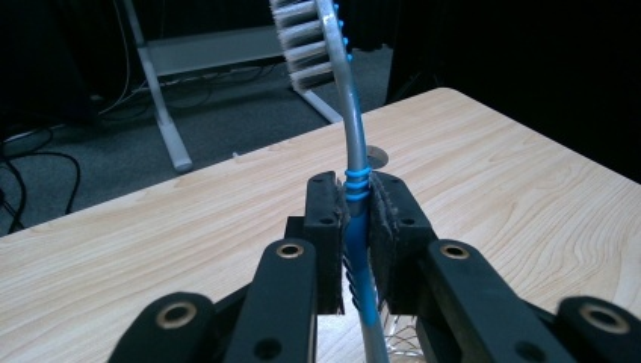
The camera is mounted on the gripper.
nearer of the surface at (522, 254) and the surface at (437, 254): the surface at (437, 254)
farther of the surface at (256, 15) and the surface at (516, 280): the surface at (256, 15)
lens-to-surface at (287, 207) distance: 34.6 cm
camera-to-surface at (105, 318) distance: 25.3 cm
